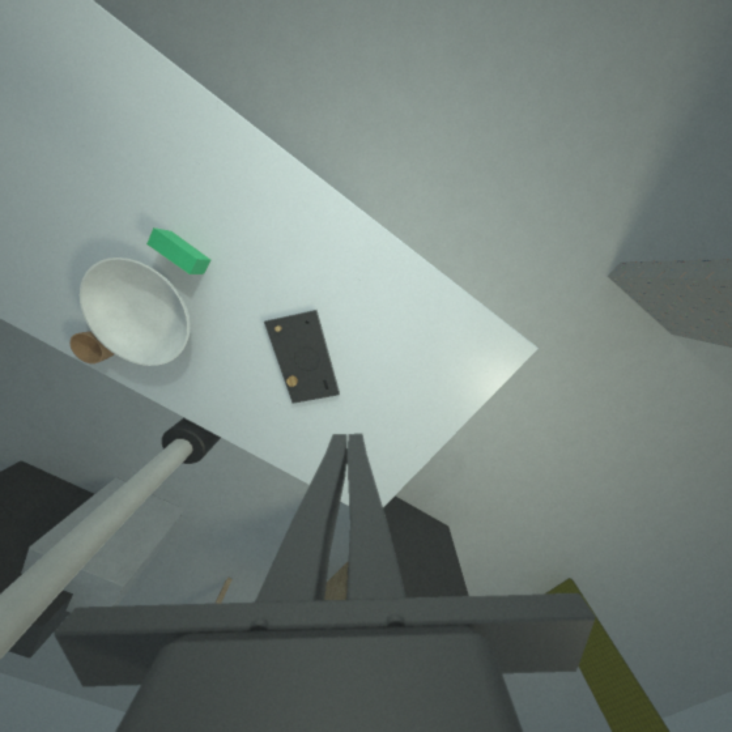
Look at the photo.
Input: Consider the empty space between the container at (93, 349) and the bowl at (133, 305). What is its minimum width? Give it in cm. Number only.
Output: 2.1
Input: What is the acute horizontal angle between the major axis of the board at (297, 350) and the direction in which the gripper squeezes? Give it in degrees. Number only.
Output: 79
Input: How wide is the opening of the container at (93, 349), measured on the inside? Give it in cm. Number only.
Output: 5.2
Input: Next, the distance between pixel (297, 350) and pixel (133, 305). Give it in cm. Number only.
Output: 28.9
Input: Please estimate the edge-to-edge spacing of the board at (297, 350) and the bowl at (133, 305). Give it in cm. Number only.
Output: 11.3
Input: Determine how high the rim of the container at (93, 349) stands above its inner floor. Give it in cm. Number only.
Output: 2.5
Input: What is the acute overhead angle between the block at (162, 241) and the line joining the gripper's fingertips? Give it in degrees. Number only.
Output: 38
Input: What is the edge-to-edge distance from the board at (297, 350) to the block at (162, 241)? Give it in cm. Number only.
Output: 12.0
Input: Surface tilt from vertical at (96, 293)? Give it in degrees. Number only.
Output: 36
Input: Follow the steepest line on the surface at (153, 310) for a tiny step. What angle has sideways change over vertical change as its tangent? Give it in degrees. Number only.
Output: 90
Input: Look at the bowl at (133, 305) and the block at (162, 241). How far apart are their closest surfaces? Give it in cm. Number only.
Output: 2.5
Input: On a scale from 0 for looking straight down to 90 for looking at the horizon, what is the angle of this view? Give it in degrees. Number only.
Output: 20
